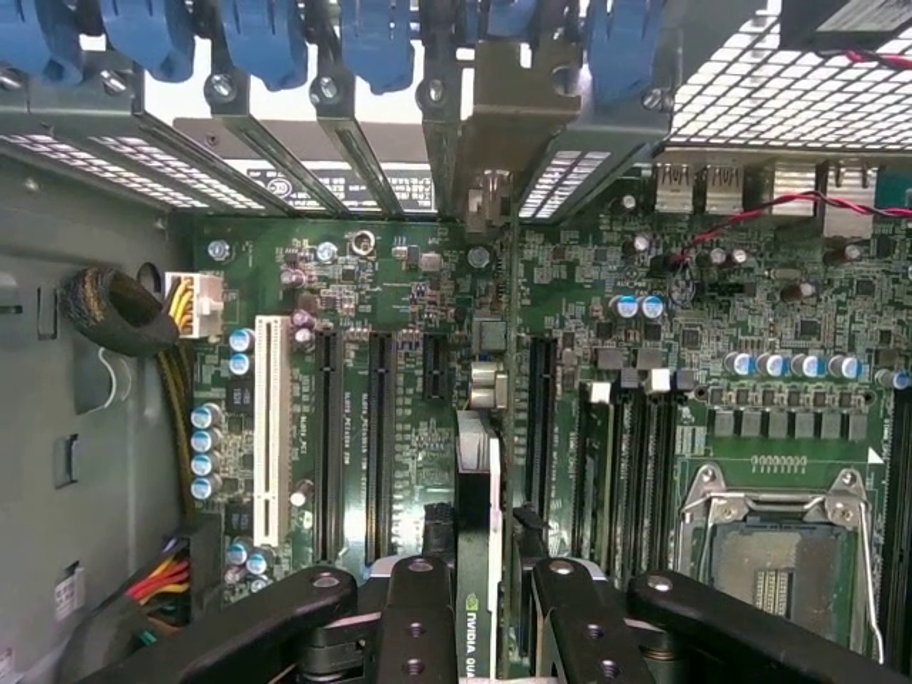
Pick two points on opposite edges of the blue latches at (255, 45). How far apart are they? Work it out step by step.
Real size ≈ 1.3 cm
Edges: (227, 45), (307, 45)
Size in the image = 307 - 227 = 80 px
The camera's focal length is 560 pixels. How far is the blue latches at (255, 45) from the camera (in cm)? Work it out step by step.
Depth = focal length × real size / size in the image = 560 × 1.3 / 80 = 9.1 cm
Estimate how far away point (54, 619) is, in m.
0.158
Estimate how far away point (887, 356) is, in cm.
21.7
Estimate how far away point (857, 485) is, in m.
0.219
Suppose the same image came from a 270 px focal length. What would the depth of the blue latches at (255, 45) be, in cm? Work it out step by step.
Depth = focal length × real size / size in the image = 270 × 1.3 / 80 = 4.4 cm
